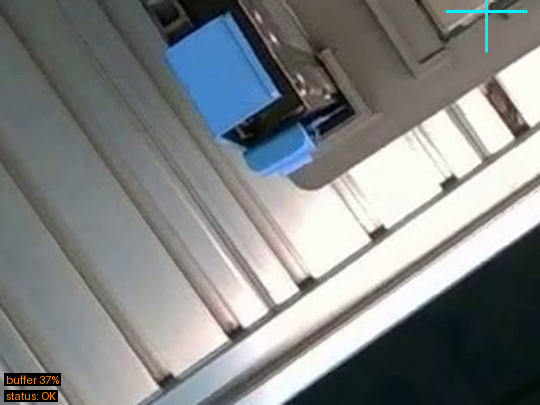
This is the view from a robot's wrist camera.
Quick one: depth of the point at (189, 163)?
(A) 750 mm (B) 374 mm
B
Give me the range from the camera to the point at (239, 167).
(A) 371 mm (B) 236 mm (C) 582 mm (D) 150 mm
A
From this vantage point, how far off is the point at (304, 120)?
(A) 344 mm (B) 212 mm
B
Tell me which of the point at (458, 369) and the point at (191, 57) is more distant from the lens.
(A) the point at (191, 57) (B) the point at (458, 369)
B
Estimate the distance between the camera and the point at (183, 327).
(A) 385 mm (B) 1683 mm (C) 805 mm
A
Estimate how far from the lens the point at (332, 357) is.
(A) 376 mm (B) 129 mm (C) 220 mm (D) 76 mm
A
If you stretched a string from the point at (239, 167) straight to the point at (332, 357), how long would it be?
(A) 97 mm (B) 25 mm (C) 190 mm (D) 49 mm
A
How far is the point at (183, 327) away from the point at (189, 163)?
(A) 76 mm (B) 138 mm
A
